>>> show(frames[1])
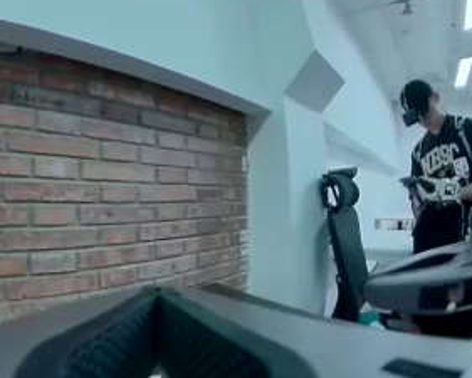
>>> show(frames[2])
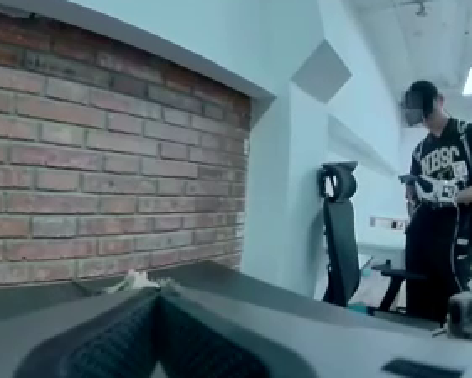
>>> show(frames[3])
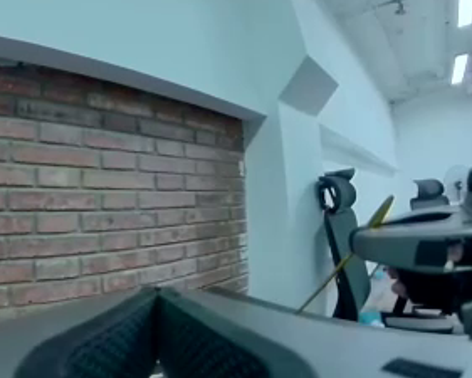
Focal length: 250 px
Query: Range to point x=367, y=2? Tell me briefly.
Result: Maybe 91 inches.
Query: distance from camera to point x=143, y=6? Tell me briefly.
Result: 24 inches or so.
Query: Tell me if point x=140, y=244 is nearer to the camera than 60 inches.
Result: yes
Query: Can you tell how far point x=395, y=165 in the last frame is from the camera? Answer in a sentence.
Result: The depth is 153 inches.
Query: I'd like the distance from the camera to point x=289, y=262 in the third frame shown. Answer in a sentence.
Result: It's 40 inches away.
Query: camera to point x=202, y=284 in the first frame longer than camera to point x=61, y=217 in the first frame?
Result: yes
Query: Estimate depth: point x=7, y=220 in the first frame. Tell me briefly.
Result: Around 16 inches.
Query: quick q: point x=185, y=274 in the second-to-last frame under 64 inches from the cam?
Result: yes
